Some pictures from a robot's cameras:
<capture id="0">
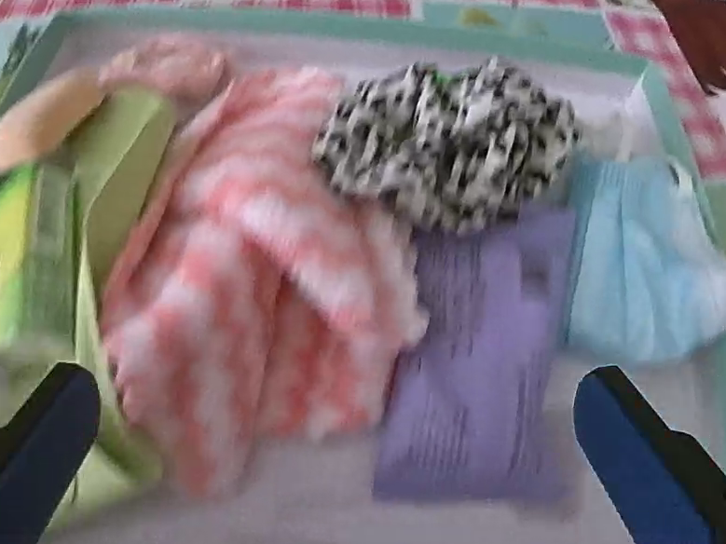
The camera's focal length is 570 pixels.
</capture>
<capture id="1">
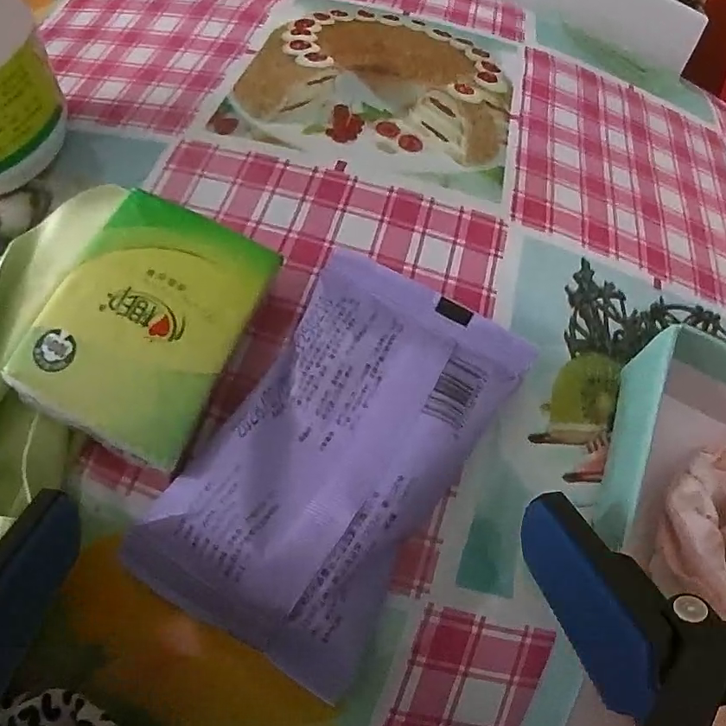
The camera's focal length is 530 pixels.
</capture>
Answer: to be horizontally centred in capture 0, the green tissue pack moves right.
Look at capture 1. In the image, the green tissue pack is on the left.
